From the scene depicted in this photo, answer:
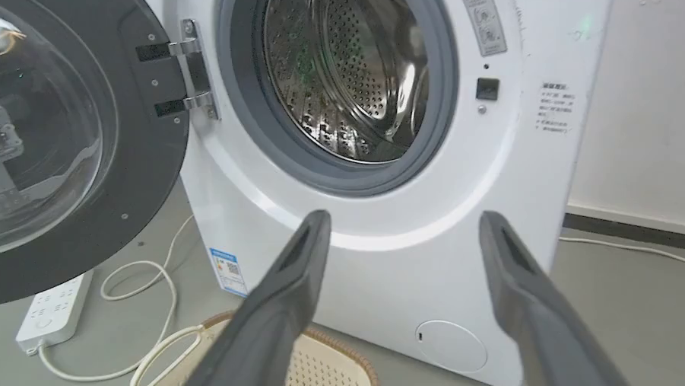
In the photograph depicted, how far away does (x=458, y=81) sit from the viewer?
386 mm

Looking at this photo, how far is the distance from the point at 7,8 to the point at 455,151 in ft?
1.606

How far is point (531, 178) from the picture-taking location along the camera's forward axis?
0.365 m

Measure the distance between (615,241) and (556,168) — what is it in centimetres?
67.8

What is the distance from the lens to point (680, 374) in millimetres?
531

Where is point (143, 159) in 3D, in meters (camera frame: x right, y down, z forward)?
(-0.269, -0.046, 0.545)

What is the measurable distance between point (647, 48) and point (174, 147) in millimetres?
868

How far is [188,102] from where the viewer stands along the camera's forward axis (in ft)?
1.839

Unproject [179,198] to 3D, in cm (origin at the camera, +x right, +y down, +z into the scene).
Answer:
(-51.6, 1.7, 126.5)

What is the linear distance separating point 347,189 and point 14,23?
40.6 centimetres

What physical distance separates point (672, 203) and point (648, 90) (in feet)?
0.891

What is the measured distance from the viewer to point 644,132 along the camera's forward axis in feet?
2.344

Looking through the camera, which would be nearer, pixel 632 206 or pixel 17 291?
pixel 17 291

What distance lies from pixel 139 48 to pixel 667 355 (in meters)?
0.946

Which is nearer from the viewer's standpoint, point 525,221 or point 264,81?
point 525,221

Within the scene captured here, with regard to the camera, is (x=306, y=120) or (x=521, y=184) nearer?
(x=521, y=184)

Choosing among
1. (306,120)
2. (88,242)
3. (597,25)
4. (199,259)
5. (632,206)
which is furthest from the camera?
(199,259)

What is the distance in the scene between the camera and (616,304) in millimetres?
679

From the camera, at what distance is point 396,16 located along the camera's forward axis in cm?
74.2

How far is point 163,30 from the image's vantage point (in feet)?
1.693

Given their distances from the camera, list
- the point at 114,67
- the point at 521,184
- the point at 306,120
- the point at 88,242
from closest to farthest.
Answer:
the point at 521,184
the point at 114,67
the point at 88,242
the point at 306,120

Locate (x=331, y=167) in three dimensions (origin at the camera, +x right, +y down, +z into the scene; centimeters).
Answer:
(-1.6, -3.9, 56.9)

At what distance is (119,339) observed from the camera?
30.23 inches
